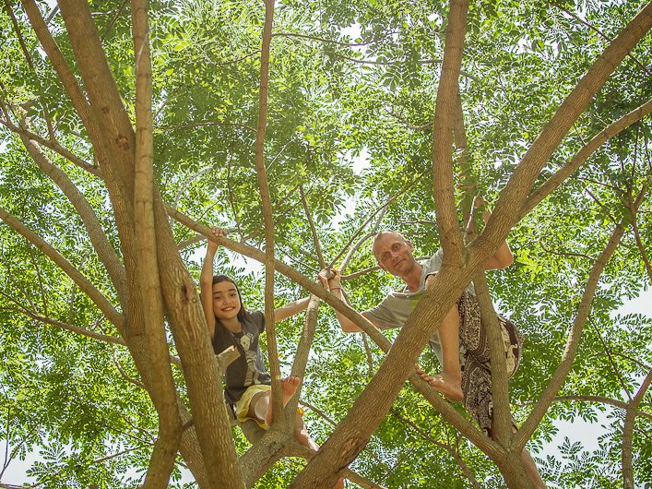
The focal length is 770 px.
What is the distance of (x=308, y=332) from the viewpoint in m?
4.76

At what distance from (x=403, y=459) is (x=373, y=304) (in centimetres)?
133

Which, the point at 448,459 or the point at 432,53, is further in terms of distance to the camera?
the point at 448,459

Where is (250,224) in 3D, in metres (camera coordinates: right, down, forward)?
(-0.51, -0.13, 5.20)

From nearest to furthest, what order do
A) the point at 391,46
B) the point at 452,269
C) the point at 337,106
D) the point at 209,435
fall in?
the point at 209,435 → the point at 452,269 → the point at 391,46 → the point at 337,106

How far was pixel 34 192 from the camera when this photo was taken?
6428mm

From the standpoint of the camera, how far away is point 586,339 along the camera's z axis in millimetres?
6325

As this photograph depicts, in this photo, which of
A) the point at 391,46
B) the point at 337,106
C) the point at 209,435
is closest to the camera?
the point at 209,435

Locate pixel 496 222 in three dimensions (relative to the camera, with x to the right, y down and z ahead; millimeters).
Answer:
(810, -102, 3744)

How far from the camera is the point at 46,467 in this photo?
670 cm

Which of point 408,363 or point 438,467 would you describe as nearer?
point 408,363

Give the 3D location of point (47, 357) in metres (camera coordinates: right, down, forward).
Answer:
(-2.52, 1.02, 6.85)

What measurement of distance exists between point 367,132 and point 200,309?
8.23ft

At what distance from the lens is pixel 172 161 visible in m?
5.11

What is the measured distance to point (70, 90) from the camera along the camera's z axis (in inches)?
135

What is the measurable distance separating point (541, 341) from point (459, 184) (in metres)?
2.42

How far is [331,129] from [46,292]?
2.92 m

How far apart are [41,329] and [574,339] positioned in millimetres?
4400

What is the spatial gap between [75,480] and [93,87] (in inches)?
175

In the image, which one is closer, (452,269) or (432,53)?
(452,269)

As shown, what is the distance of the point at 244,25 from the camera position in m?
5.01

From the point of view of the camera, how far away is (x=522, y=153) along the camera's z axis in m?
4.47

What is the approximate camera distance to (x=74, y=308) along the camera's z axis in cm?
663
